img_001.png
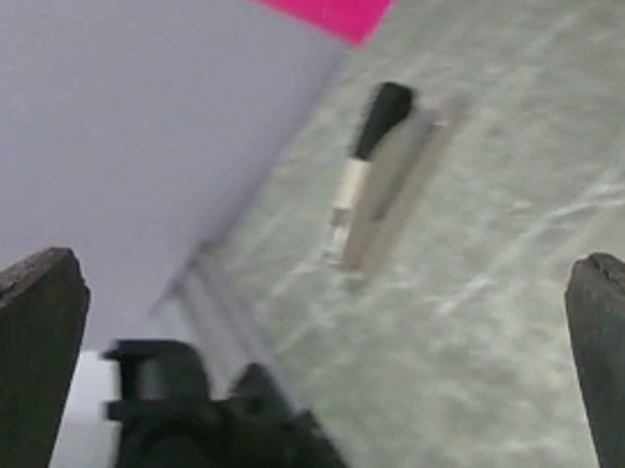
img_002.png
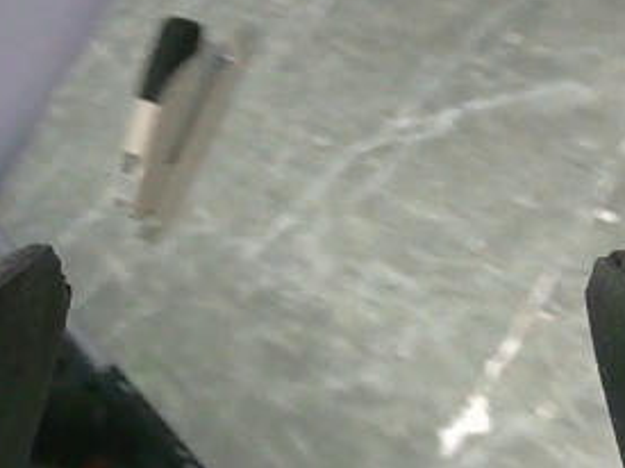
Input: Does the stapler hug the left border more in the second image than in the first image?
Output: Yes.
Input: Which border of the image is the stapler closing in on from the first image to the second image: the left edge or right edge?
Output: Left edge.
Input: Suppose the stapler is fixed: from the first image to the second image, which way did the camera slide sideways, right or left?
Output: Right.
